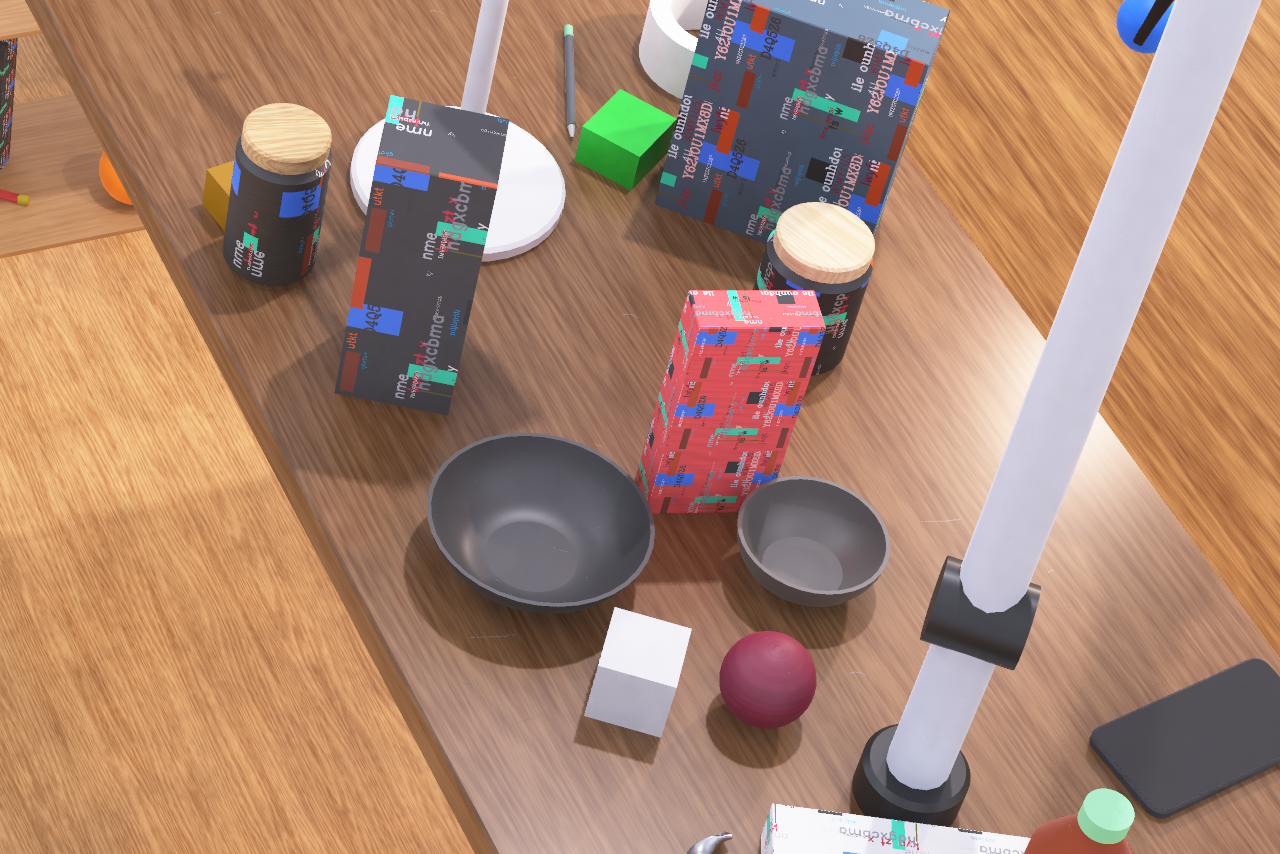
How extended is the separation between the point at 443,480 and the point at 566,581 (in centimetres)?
10.4

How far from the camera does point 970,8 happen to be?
114.18 inches

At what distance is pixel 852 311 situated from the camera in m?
2.274

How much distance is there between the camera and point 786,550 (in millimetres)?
2187

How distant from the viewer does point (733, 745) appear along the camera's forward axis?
2.067 metres

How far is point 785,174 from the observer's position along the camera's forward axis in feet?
7.715

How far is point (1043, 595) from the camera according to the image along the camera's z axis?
2.210m

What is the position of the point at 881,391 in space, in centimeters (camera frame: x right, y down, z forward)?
(17.2, -2.5, 231.7)

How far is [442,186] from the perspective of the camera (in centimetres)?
207.0

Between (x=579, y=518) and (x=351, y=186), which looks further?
(x=351, y=186)

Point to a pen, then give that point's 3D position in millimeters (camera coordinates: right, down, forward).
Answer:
[570,80], at (-53, -264, 2476)

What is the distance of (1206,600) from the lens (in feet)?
7.336

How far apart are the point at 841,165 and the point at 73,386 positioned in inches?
45.04

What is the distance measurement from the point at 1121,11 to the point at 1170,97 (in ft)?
1.559

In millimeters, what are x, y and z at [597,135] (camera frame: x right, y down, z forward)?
(-31, -215, 2398)

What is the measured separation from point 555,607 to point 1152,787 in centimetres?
40.5

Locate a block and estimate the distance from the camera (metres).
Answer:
(625, 139), 2.400 metres

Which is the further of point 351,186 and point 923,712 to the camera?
point 351,186

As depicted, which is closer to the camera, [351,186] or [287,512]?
[351,186]
